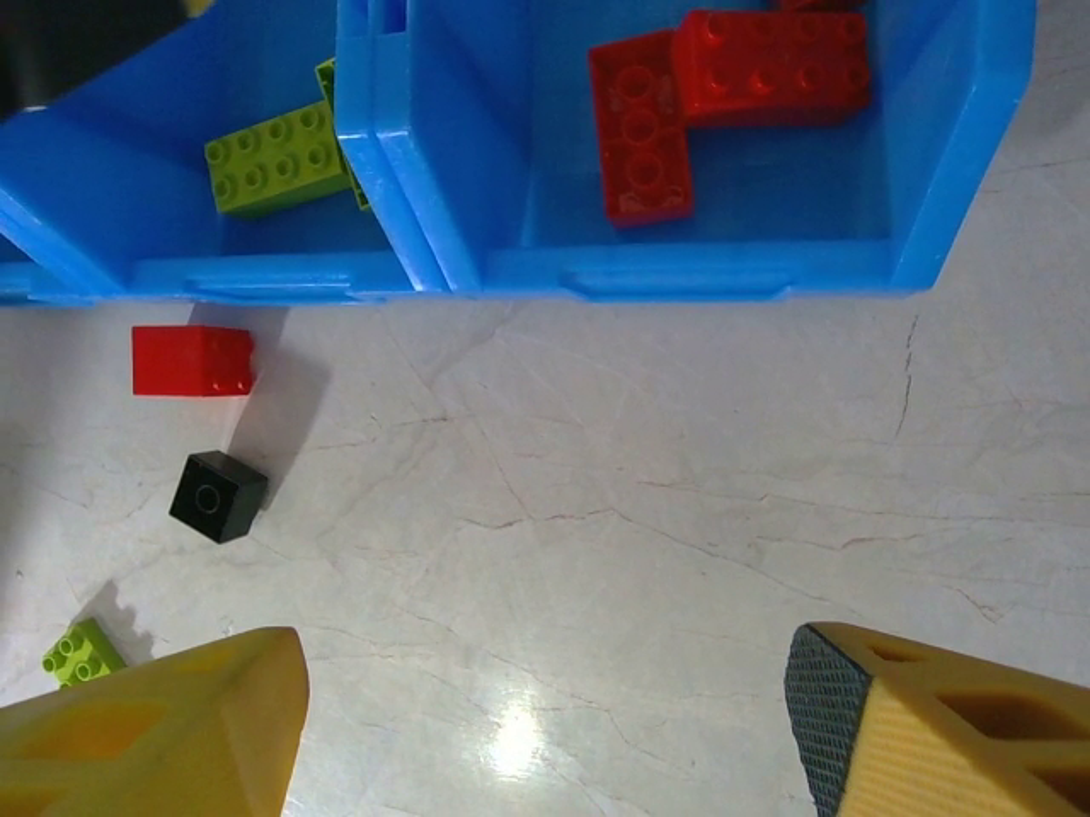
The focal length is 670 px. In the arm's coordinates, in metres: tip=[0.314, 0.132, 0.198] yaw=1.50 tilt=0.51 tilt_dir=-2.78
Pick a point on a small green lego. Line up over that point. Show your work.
Small green lego: pixel (86, 656)
Spot straight below the gripper: (649, 494)
Gap right in the image ≈ -0.289 m
Gap up in the image ≈ -0.090 m
Image right, in the arm's axes = (cos(yaw), sin(yaw)) = (cos(1.50), sin(1.50)) = (0.071, 0.997)
Image up, in the arm's axes = (-sin(yaw), cos(yaw)) = (-0.997, 0.071)
Move = gap right × image right + gap up × image up = -0.289 × (0.071, 0.997) + (-0.090) × (-0.997, 0.071) = (0.069, -0.295) m
Goal = tip + move = (0.314, 0.132) + (0.069, -0.295) = (0.383, -0.163) m
Distance to move = √(0.069² + (-0.295)²) = 0.303 m
Lined up to begin with (within 0.02 m)? 0.303 ≥ 0.02, so no
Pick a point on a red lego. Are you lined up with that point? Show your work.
Red lego: pixel (179, 361)
Spot straight below the gripper: (649, 494)
Gap right in the image ≈ -0.203 m
Gap up in the image ≈ 0.058 m
Image right, in the arm's axes = (cos(yaw), sin(yaw)) = (cos(1.50), sin(1.50)) = (0.071, 0.997)
Image up, in the arm's axes = (-sin(yaw), cos(yaw)) = (-0.997, 0.071)
Move = gap right × image right + gap up × image up = -0.203 × (0.071, 0.997) + 0.058 × (-0.997, 0.071) = (-0.072, -0.198) m
Goal = tip + move = (0.314, 0.132) + (-0.072, -0.198) = (0.242, -0.066) m
Distance to move = √((-0.072)² + (-0.198)²) = 0.211 m
Lined up (within 0.02 m)? 0.211 ≥ 0.02, so no
